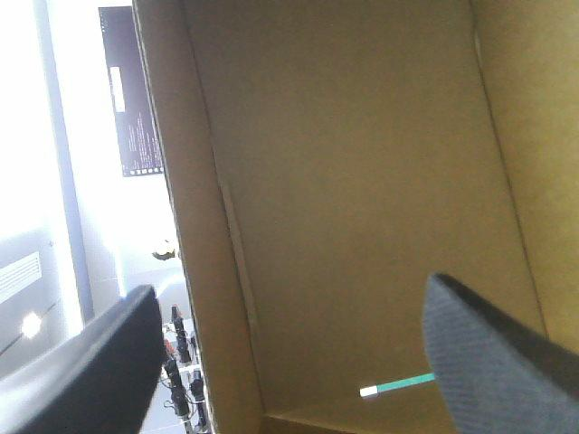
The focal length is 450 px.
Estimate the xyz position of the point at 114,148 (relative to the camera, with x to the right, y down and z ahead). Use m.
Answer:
(-1.800, -0.485, 4.723)

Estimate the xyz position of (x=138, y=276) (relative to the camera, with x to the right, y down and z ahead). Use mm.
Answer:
(-1638, 910, 5010)

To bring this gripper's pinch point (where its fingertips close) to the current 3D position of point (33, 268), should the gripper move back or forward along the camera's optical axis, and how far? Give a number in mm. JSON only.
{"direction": "forward", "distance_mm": 3840}

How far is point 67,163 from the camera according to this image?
4.586 meters

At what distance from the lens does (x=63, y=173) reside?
14.852ft

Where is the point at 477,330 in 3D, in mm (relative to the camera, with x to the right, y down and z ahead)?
(38, 27, 89)

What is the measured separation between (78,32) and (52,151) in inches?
46.29

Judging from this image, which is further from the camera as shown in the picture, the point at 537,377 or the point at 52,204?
the point at 52,204

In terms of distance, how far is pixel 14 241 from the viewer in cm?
365.7

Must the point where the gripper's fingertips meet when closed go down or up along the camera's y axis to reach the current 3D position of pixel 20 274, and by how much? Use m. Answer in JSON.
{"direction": "down", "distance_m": 0.630}

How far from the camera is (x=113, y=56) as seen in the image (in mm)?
4411

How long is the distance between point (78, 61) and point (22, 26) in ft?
2.242

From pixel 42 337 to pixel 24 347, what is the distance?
0.256 meters

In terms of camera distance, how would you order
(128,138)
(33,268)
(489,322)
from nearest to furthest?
(489,322) < (33,268) < (128,138)

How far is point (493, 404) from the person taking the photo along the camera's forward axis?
0.084 m

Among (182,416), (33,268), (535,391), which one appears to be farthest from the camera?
(33,268)

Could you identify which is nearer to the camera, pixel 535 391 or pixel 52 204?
pixel 535 391

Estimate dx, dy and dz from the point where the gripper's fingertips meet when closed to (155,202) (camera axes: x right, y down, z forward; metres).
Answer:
(-1.478, 0.061, 4.945)

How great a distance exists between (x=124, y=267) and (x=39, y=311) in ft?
3.408

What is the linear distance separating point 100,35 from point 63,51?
38.3cm

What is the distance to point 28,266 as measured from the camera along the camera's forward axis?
3882 mm

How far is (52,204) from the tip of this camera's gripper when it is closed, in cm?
472.5

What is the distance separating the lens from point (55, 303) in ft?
14.169

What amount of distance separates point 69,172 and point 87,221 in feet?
1.931

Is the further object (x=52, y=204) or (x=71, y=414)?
(x=52, y=204)

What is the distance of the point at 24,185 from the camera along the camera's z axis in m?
3.833

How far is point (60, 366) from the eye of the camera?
0.261 ft
